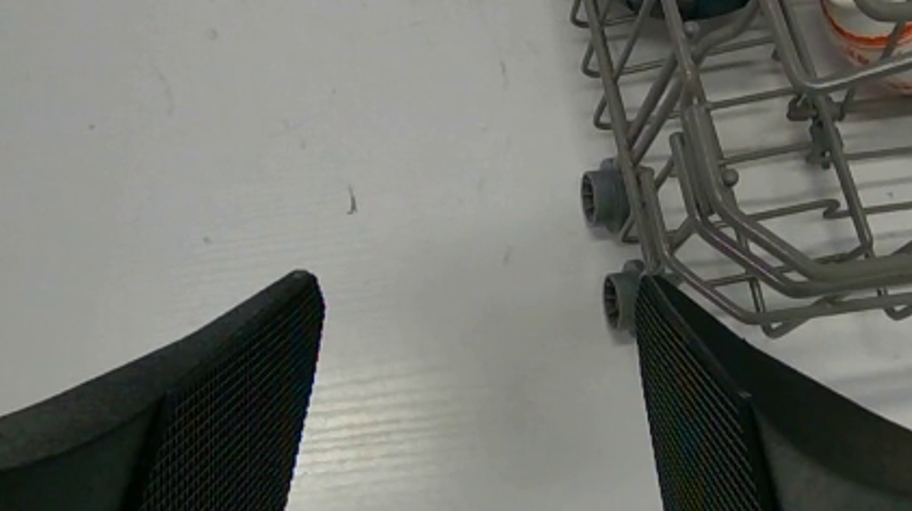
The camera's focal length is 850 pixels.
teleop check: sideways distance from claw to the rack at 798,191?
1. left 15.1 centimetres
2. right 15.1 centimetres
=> 2
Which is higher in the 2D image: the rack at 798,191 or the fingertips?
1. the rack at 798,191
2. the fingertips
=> 1
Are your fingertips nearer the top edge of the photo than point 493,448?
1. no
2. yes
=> 2
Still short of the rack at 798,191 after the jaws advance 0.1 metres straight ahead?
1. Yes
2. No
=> 1
